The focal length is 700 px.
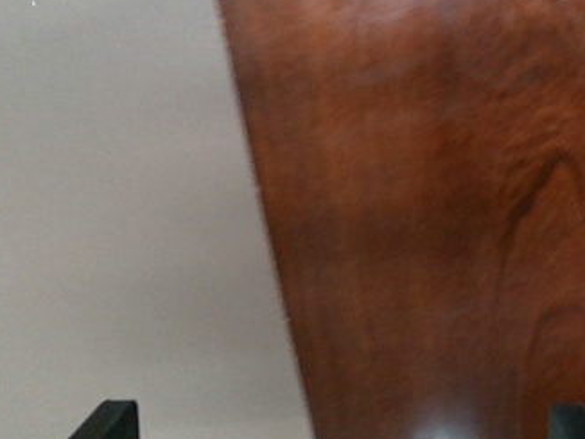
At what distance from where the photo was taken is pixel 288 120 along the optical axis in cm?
34.9

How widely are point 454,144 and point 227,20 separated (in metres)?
0.127

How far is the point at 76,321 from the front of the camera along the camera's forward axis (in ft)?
2.207

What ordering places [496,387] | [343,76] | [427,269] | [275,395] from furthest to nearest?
[275,395]
[496,387]
[427,269]
[343,76]

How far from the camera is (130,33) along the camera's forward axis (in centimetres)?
55.7

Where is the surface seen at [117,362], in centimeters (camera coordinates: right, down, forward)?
(-15.9, 13.1, 68.5)

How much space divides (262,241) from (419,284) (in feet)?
0.840

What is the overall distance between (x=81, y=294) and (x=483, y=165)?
43.5 cm

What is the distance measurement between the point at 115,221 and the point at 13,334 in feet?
0.518

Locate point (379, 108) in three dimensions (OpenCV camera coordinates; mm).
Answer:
(43, -55, 339)

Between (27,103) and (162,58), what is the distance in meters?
0.121

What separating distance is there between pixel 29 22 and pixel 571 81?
42.9 centimetres

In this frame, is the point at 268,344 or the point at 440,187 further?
the point at 268,344

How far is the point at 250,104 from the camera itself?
349mm

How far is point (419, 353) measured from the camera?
39.3cm

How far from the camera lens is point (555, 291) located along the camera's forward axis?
36.6cm

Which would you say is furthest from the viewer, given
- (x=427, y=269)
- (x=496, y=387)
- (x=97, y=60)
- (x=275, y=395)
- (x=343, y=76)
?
(x=275, y=395)

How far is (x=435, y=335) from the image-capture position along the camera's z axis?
0.387m

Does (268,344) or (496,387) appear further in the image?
(268,344)

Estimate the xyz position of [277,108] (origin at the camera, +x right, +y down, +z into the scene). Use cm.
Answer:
(-0.7, -5.5, 34.7)

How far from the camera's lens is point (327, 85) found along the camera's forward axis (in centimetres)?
33.8

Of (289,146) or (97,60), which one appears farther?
(97,60)

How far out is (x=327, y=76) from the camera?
0.337m
